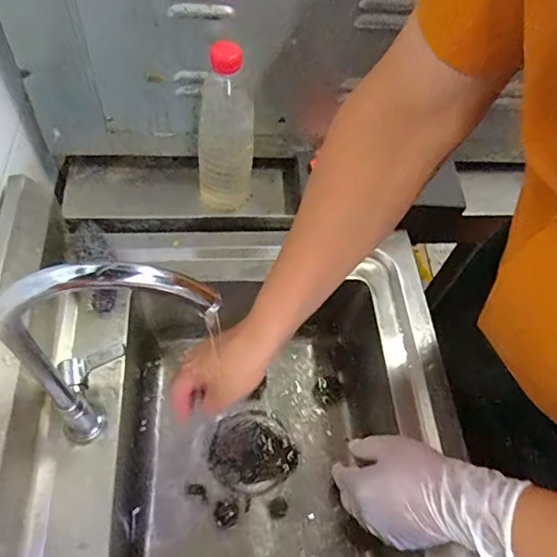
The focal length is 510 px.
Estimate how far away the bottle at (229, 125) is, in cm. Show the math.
Edge pixels: (226, 39), (226, 211)
Actual span: about 21.0 cm
Span in pixels = 211 - 39 = 172 px
Depth = focal length * actual span / span in pixels = 510 * 21.0 / 172 = 62.3 cm
